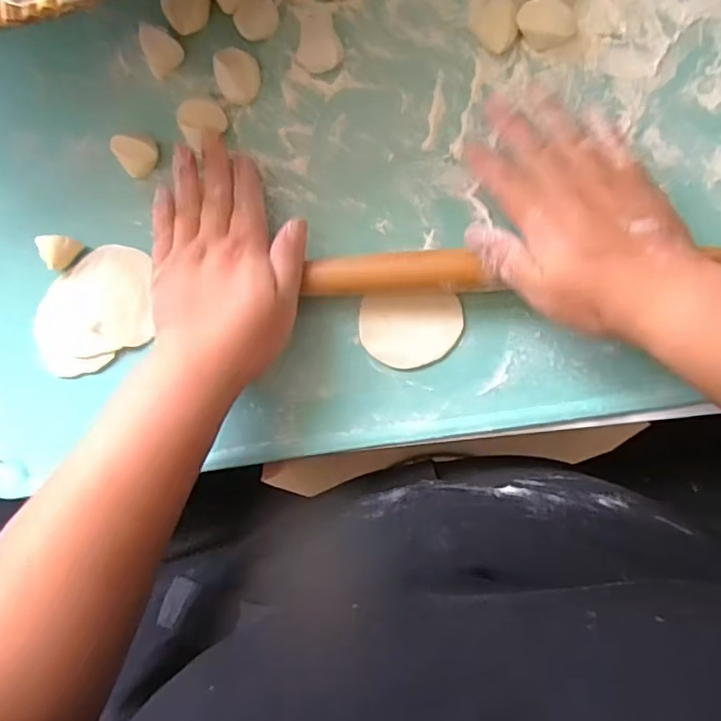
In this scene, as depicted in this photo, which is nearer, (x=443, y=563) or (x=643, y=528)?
(x=443, y=563)

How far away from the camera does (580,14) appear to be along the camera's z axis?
0.369m

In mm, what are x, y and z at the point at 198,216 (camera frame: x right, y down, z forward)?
(-97, -87, 359)

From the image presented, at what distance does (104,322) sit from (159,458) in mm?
135

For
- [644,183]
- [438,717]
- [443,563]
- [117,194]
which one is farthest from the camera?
[117,194]

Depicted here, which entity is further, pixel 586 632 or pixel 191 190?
pixel 191 190

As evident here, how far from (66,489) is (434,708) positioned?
0.662ft

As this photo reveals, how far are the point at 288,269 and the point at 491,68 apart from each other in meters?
0.183

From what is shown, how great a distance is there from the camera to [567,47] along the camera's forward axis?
0.369m

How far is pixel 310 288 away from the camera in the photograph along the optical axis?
1.188 ft

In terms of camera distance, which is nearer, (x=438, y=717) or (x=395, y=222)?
(x=438, y=717)

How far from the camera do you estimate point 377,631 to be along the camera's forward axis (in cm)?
20.3

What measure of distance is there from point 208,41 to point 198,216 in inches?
4.90

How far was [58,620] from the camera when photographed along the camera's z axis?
26.2 centimetres

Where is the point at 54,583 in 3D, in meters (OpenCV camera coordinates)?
(-0.135, 0.098, 0.262)

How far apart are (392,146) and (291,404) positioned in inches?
6.95

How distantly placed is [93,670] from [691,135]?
437mm

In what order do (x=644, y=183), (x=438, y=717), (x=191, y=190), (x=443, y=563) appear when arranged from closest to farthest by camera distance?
(x=438, y=717)
(x=443, y=563)
(x=644, y=183)
(x=191, y=190)

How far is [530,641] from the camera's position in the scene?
186 millimetres

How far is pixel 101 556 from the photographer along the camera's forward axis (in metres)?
0.276

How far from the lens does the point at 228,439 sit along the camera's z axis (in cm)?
38.2

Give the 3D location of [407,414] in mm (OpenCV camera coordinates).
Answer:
(29, 34, 371)

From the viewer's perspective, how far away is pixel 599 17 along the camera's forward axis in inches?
14.50
